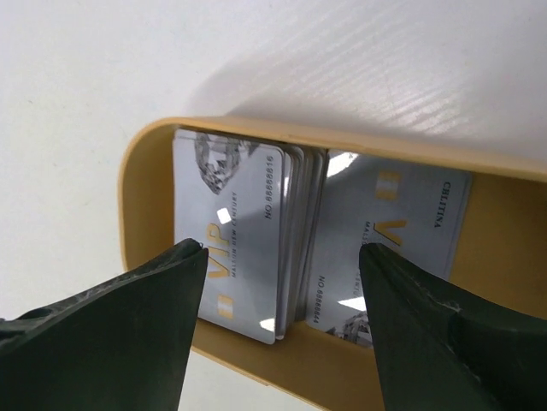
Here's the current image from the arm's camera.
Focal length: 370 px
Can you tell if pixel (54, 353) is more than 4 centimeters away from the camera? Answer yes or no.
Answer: Yes
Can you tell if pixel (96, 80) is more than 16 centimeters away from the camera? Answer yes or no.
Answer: Yes
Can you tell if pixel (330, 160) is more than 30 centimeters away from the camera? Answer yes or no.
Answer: No
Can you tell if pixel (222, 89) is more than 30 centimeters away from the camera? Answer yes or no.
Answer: No
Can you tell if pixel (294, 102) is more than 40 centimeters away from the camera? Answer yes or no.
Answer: No
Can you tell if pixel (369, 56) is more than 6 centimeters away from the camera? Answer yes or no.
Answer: Yes
